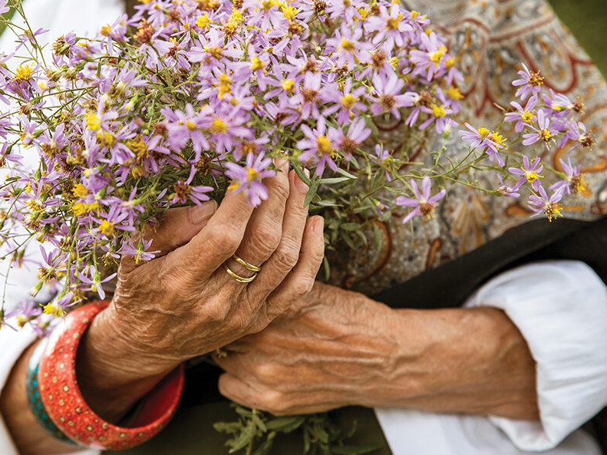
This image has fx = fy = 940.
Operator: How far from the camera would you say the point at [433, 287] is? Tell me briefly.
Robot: 65.2 centimeters, roughly.
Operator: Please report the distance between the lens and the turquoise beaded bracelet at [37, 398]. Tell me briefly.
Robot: It's 59.5 centimeters away.
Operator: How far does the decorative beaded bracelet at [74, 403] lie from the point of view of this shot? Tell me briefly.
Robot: Its depth is about 57.7 centimeters.
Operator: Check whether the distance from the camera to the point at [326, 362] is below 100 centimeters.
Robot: yes
